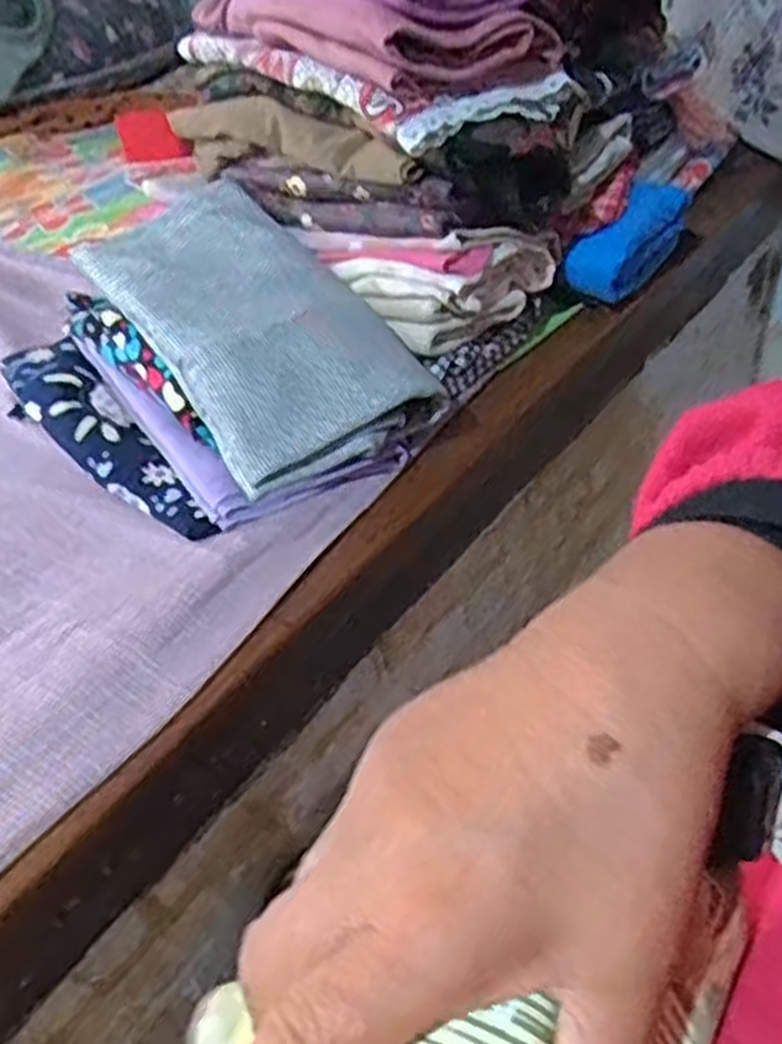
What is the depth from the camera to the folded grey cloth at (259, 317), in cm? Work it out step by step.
Edge pixels: (175, 202), (359, 454)
Actual size parallel to the image plane ≈ 23.5 cm
Size in pixels = √((359 − 175)² + (454 − 202)²) = 312 px
Focal length ≈ 900 px
Depth = focal length × actual size / size in pixels = 900 × 23.5 / 312 = 67.8 cm
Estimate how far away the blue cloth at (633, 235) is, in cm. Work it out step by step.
Edge pixels: (578, 294), (684, 189)
Actual size parallel to the image plane ≈ 14.7 cm
Size in pixels = √((684 − 578)² + (294 − 189)²) = 149 px
Depth = focal length × actual size / size in pixels = 900 × 14.7 / 149 = 88.8 cm
